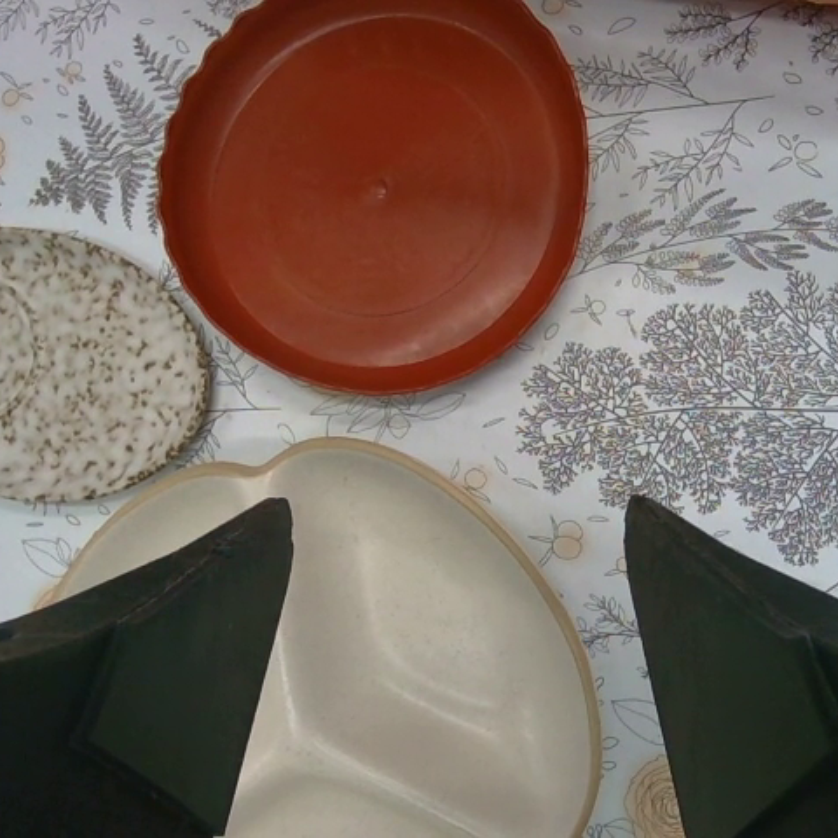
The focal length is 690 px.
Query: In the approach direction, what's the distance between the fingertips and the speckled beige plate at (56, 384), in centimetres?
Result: 12.2 cm
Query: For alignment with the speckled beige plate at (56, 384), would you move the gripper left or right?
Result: left
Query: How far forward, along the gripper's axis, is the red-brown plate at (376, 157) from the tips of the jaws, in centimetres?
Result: 18.5 cm
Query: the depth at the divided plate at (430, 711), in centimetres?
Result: 24.8 cm
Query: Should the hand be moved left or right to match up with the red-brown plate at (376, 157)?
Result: left
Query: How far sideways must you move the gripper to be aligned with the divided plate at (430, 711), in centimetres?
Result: 1.1 cm to the left
